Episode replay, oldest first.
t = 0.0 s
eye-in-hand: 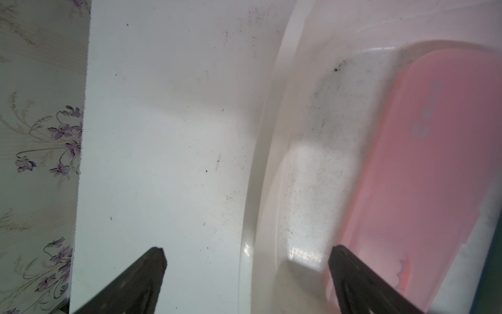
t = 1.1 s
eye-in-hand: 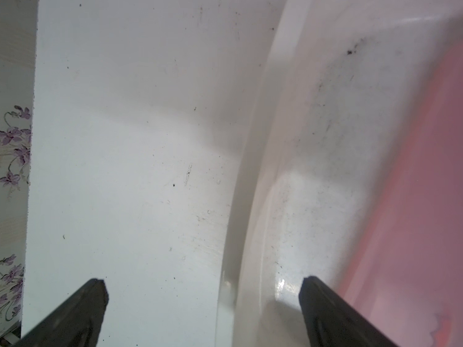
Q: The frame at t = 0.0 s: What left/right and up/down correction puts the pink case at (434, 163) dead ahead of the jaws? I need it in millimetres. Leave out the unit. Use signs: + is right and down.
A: [+154, -17]
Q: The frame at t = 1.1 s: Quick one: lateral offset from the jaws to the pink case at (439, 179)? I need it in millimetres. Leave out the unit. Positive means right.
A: +145
